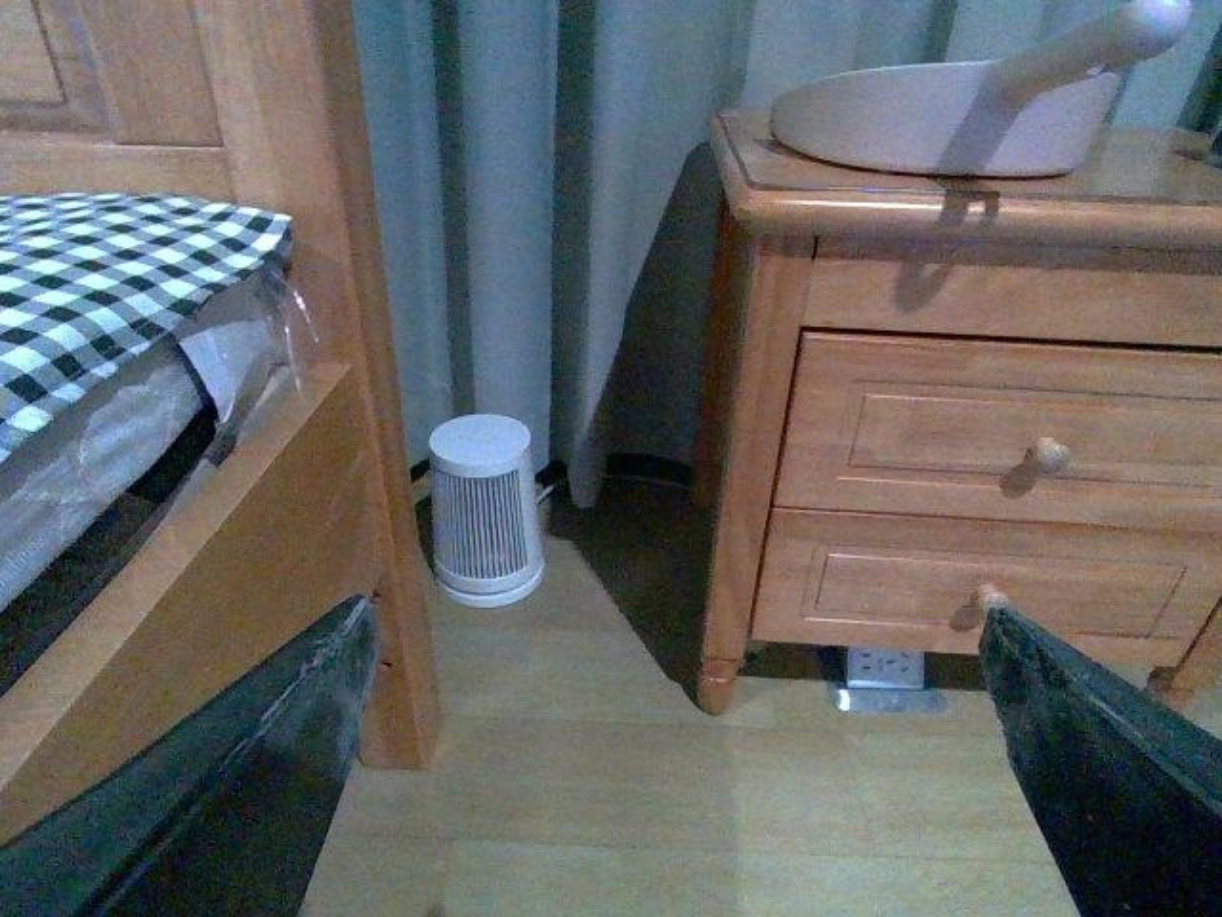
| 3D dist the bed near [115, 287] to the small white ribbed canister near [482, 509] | 54.6 cm |
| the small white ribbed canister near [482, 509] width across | 12.0 cm |
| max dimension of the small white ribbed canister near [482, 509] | 22.4 cm |
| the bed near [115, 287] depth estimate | 31.3 cm |
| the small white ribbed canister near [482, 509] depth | 84.2 cm |
